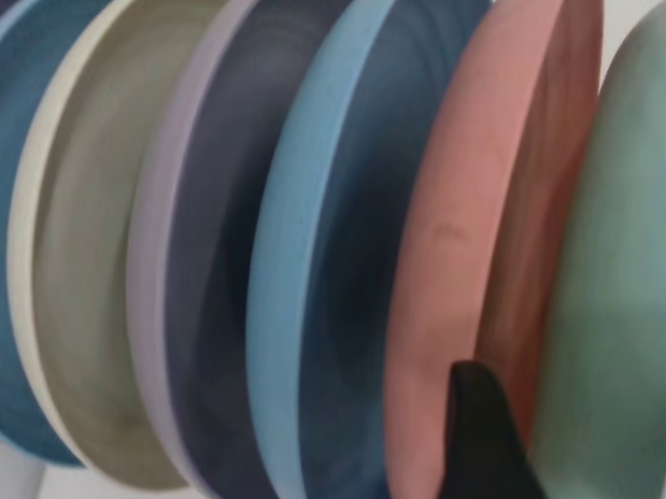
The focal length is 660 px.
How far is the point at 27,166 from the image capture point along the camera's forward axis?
18.7 centimetres

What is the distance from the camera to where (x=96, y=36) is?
0.199m

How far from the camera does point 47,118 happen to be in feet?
0.617

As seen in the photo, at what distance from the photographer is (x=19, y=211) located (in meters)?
0.186

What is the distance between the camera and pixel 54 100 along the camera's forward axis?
0.190 meters

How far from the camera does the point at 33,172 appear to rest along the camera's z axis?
18.6cm

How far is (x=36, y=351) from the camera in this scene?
0.623 ft
